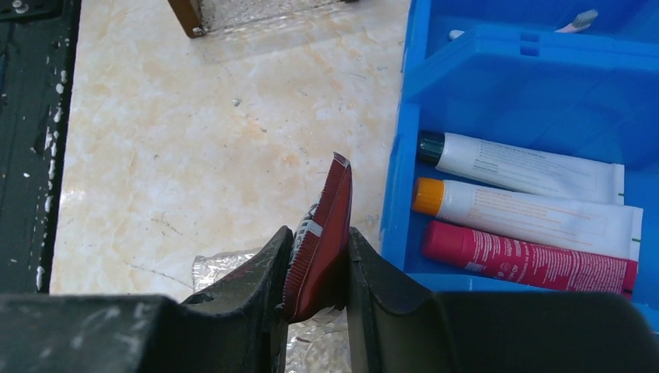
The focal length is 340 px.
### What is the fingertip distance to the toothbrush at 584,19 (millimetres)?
approx. 343 millimetres

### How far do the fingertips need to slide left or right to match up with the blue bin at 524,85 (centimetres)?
13 centimetres to the right

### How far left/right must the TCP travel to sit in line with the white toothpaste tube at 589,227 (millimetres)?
196 millimetres to the right

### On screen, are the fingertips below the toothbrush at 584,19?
yes

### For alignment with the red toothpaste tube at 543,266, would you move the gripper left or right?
right

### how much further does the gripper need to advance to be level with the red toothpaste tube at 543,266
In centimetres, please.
approx. 3 centimetres

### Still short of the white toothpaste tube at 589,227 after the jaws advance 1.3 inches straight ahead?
yes

